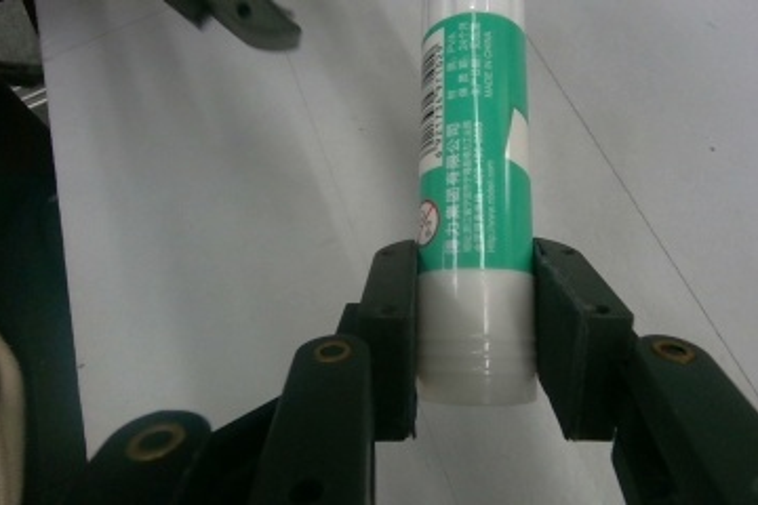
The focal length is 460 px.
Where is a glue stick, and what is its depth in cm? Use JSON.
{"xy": [474, 228], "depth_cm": 7.8}
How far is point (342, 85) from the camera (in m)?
0.183
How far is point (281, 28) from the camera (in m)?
0.104
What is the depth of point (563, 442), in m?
0.133
